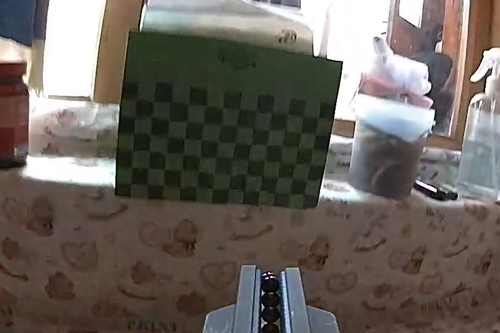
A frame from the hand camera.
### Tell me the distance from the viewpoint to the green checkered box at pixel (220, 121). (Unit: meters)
0.29

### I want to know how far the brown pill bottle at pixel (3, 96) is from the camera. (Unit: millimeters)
288

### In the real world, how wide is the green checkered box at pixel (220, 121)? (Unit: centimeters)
17

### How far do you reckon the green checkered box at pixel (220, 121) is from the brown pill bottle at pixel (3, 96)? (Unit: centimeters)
21

